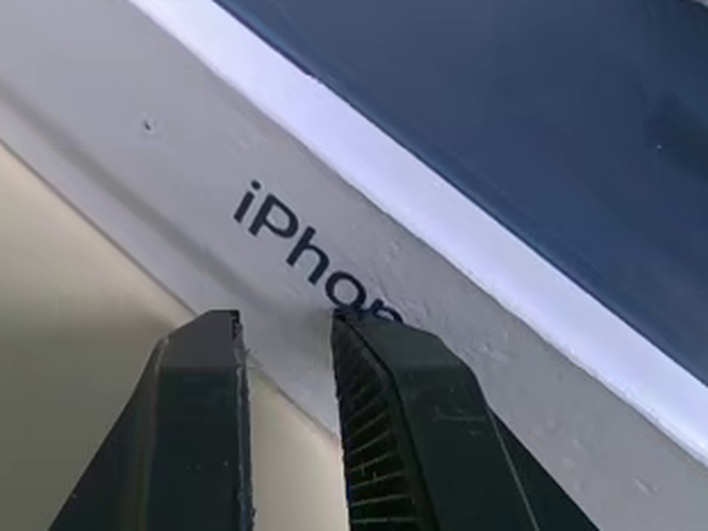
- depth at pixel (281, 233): 4.1 inches
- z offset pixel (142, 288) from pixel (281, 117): 1.3 inches
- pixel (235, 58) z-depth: 3.8 inches
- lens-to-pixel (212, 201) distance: 4.2 inches
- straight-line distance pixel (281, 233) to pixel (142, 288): 1.3 inches
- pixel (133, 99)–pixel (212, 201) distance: 0.6 inches
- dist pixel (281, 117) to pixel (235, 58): 0.4 inches
